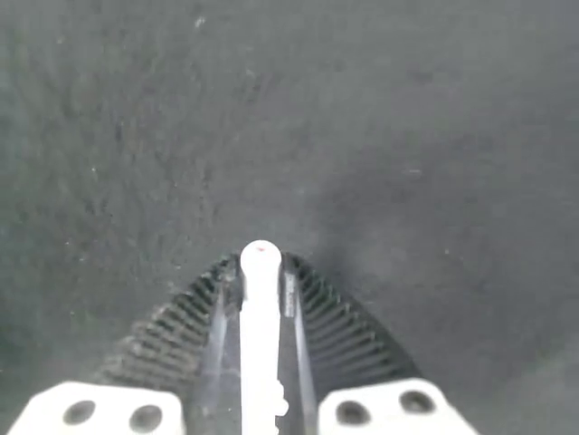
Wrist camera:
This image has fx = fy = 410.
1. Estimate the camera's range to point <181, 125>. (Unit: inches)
Point <181, 125> sits about 5.7 in away.
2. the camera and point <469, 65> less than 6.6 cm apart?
no
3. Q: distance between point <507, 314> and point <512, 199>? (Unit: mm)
It's about 53 mm.
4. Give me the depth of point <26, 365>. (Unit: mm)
About 194 mm.
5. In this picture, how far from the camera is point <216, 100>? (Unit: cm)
About 14.1 cm from the camera.
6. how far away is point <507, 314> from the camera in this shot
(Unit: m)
It's roughly 0.173 m from the lens.
